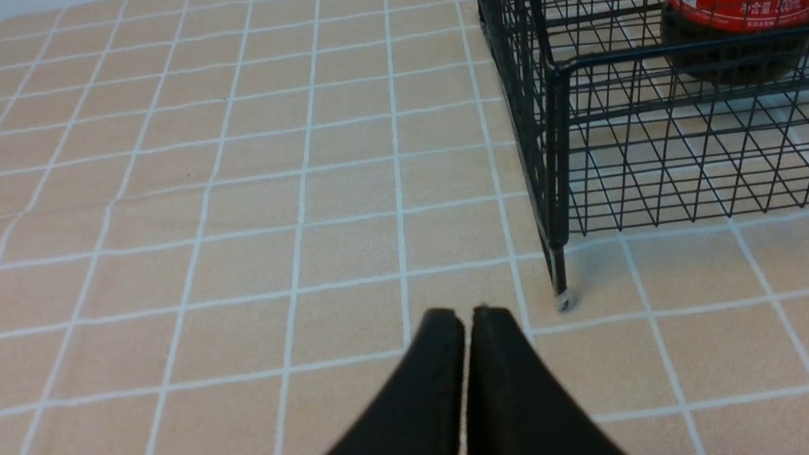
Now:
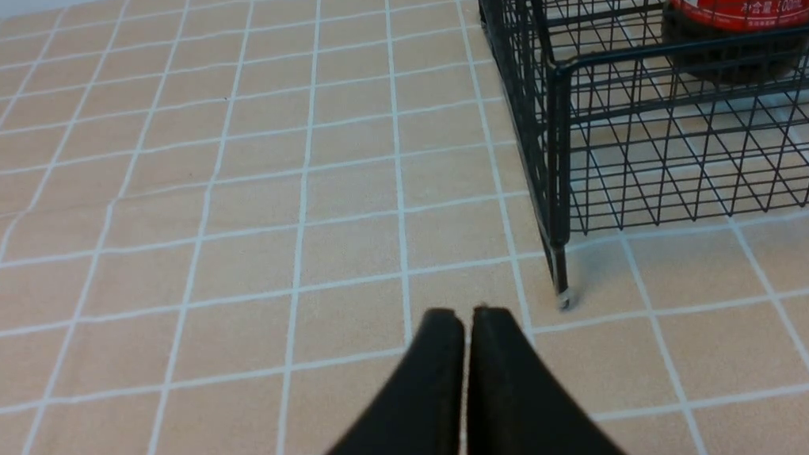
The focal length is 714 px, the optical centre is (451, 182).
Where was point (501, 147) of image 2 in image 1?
[500, 148]
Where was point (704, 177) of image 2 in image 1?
[703, 177]
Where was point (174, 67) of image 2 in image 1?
[173, 68]
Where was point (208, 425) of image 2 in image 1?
[206, 427]
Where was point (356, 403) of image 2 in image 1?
[355, 405]
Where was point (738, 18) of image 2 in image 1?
[737, 19]
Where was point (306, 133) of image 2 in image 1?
[304, 134]
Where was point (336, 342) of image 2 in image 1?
[334, 344]
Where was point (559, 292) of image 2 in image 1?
[558, 293]
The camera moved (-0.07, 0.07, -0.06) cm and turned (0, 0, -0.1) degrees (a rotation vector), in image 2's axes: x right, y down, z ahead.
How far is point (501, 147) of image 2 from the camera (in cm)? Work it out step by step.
Same point in image 1: (500, 148)
Lens distortion: small
With the camera's turn undone = (500, 148) rotated by (0, 0, 0.1) degrees = (500, 148)
Shift in x = 500 − 501 = -1 px, too small to triangulate
Depth ≈ 37.6 cm
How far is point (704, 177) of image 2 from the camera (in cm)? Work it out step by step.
Same point in image 1: (703, 177)
Lens distortion: small
With the camera's turn undone = (703, 177) rotated by (0, 0, 0.1) degrees = (703, 177)
Shift in x = 703 − 704 = -1 px, too small to triangulate
Depth ≈ 33.5 cm
